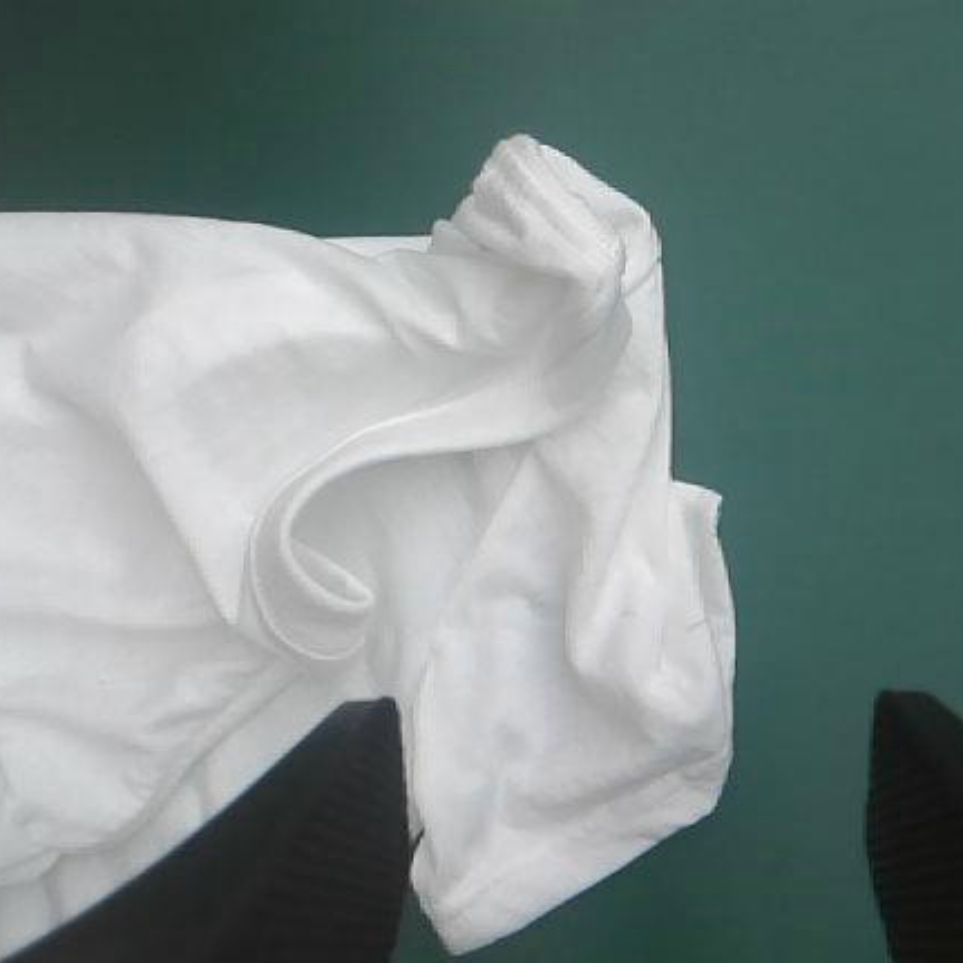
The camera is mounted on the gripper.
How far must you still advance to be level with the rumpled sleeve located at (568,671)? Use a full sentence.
The remaining forward travel before the fingers are even with the rumpled sleeve located at (568,671) is 18.1 cm.
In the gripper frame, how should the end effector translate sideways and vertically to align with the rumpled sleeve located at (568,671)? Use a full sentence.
The alignment correction needed for the rumpled sleeve located at (568,671) in the gripper frame is 1.5 cm left and 9.3 cm down.
